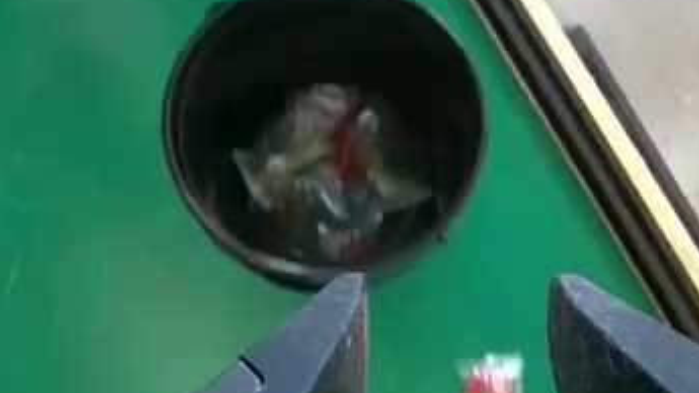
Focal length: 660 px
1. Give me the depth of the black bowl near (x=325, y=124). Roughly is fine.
Roughly 40 cm.
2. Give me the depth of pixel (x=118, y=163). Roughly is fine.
Roughly 42 cm.
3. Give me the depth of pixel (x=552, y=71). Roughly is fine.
Roughly 42 cm.
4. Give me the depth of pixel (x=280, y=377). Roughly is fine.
Roughly 7 cm.
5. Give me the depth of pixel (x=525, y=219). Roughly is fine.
Roughly 41 cm.
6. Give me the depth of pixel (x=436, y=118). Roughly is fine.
Roughly 37 cm.
